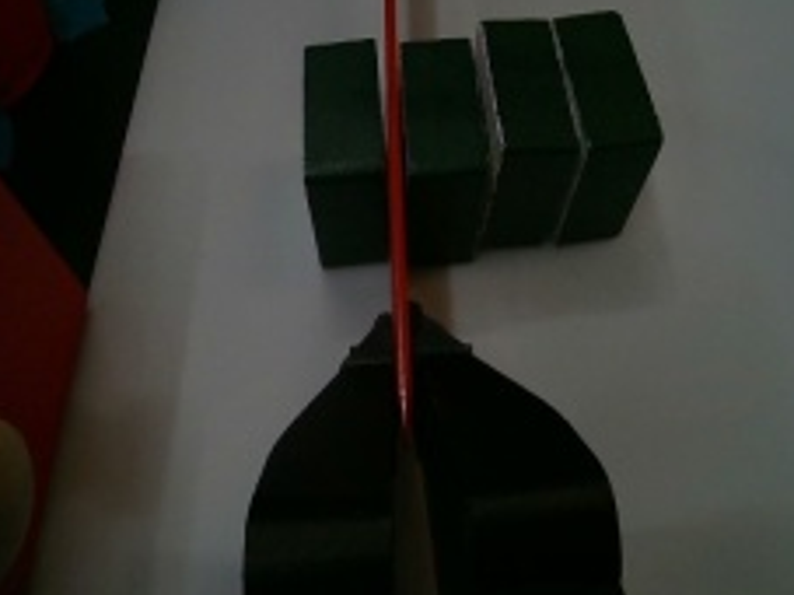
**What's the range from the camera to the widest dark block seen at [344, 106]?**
14.6cm

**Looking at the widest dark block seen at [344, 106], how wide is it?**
2.0cm

